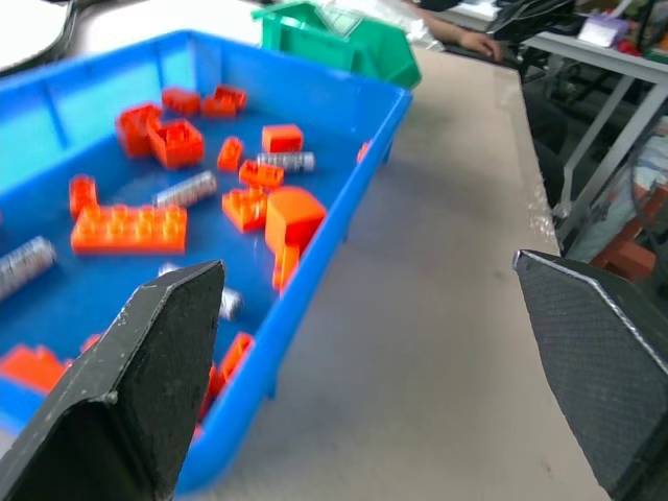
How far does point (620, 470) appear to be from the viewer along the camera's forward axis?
6.3cm

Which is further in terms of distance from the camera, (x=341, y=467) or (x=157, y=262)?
(x=157, y=262)

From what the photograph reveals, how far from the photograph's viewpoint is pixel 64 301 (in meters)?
0.207

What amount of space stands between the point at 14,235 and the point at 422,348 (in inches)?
9.58

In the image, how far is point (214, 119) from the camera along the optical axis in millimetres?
369

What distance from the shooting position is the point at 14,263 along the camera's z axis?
0.203m

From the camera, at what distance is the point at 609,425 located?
6.6cm

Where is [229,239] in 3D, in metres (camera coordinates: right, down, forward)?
(-0.067, -0.010, 0.259)

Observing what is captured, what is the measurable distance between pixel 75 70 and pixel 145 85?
7.1cm

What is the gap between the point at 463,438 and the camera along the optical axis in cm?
19.2

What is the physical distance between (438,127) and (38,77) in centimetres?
35.7

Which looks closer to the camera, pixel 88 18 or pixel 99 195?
pixel 99 195

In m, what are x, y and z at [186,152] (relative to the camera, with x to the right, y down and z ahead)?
(-0.110, -0.075, 0.300)

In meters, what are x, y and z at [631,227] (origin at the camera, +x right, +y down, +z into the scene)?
(0.900, -0.086, 1.227)

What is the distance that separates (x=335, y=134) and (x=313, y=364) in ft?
0.794

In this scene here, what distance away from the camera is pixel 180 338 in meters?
0.073

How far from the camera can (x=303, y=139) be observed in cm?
36.5

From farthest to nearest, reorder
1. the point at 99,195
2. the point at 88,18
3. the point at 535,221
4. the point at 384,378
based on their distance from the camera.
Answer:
1. the point at 88,18
2. the point at 535,221
3. the point at 99,195
4. the point at 384,378

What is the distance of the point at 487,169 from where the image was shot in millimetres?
393

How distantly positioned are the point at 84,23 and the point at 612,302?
0.637 metres

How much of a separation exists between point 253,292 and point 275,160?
0.413 ft

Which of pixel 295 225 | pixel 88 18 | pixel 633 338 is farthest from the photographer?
pixel 88 18

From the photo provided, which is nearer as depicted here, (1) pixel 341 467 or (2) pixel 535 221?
(1) pixel 341 467
